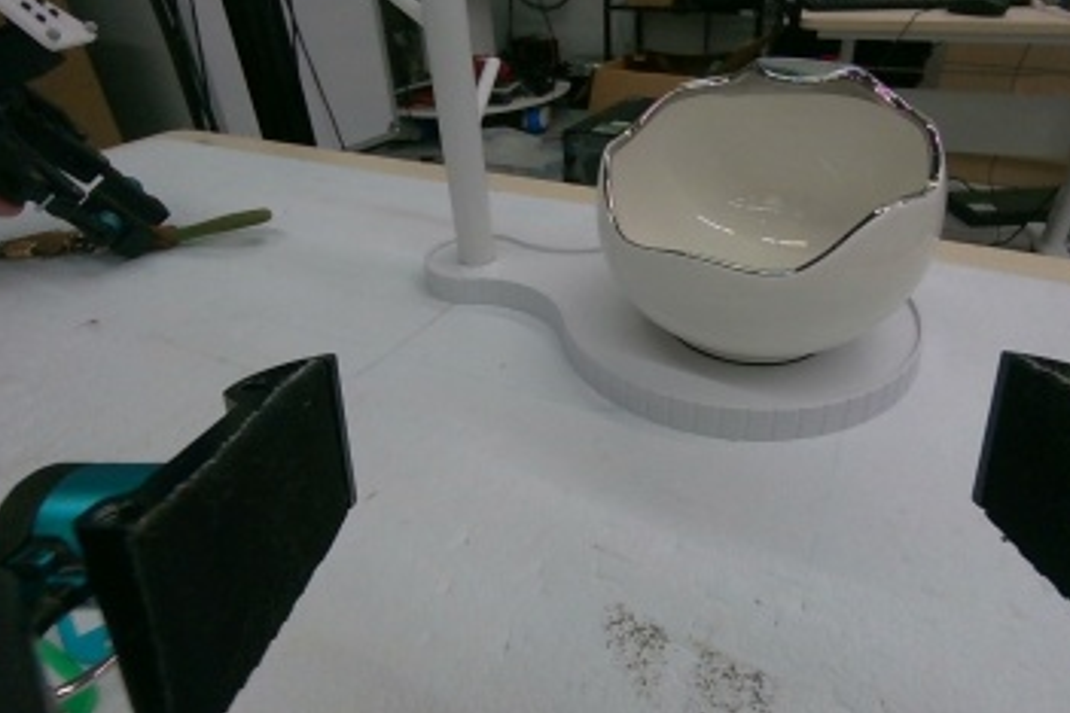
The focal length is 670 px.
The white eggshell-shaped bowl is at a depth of 0.31 metres.
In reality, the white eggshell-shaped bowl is 0.12 metres wide.
